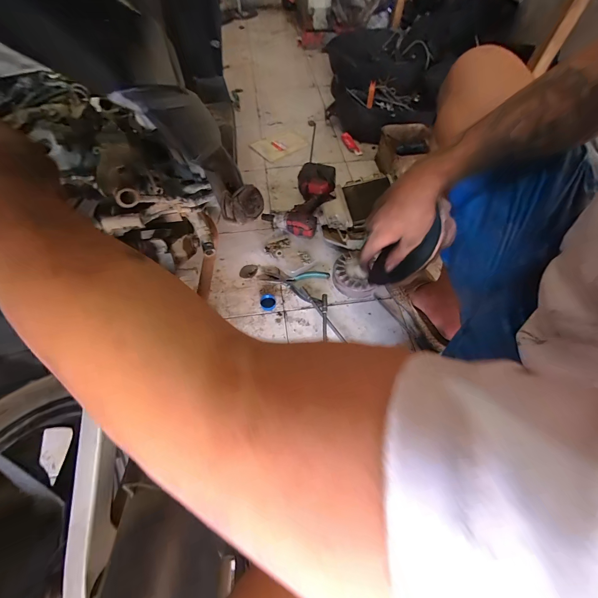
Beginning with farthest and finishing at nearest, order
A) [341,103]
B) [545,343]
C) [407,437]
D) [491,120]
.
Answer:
[341,103], [491,120], [545,343], [407,437]

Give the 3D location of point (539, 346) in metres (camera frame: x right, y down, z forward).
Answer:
(0.215, 0.043, 0.256)

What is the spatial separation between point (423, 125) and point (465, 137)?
2.817ft

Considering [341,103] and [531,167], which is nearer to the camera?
[531,167]

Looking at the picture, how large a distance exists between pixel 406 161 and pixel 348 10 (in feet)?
5.496

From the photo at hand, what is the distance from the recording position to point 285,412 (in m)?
0.078

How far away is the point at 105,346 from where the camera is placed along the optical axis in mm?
102

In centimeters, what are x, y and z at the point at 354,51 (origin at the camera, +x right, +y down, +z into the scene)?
(27.8, -125.0, 144.9)

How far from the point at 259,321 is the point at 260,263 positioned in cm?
19.0

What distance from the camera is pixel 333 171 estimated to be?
3.124 ft

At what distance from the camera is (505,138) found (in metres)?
0.336

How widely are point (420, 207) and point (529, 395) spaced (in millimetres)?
340

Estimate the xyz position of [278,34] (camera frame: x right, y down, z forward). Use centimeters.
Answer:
(-15.2, -192.5, 208.6)

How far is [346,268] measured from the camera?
752 mm

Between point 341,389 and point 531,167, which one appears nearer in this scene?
point 341,389

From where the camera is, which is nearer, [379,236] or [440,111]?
[379,236]

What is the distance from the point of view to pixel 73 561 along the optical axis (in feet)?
0.857

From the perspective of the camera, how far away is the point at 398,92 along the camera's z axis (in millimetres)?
1230

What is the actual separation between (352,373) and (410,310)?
674 millimetres

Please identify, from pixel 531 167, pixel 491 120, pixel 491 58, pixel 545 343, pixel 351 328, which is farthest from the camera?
pixel 351 328

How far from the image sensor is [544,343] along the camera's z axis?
0.260 m

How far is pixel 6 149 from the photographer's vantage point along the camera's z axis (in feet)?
0.740

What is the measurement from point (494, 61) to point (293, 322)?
0.607 metres
